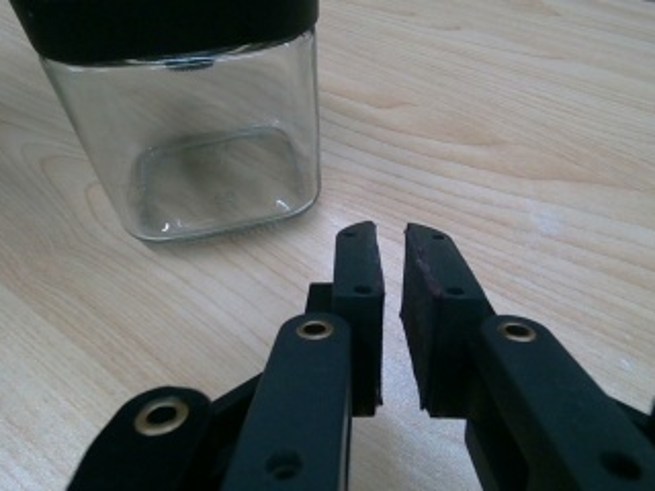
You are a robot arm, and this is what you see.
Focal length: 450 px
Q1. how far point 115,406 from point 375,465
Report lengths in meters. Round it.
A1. 0.07 m

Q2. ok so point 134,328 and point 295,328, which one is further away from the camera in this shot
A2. point 134,328

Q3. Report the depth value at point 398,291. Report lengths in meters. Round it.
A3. 0.14 m

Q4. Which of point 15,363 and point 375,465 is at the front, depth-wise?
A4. point 375,465

